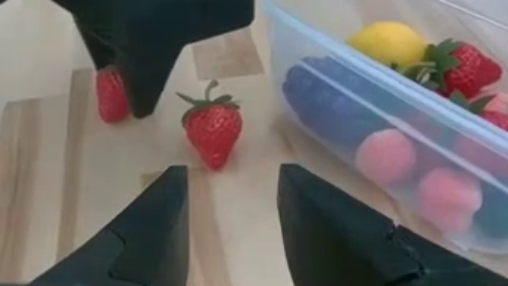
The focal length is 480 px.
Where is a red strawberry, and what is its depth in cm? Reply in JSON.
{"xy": [109, 84], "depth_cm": 29.8}
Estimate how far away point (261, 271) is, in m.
0.228
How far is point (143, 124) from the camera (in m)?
0.302
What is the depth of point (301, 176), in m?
0.097
